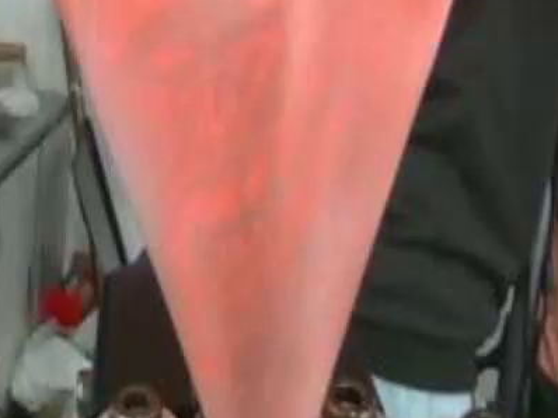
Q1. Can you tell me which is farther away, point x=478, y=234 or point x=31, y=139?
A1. point x=31, y=139

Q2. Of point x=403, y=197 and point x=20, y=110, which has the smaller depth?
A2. point x=403, y=197

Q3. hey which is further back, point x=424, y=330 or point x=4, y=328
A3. point x=4, y=328

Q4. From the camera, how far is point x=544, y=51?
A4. 77.2 centimetres

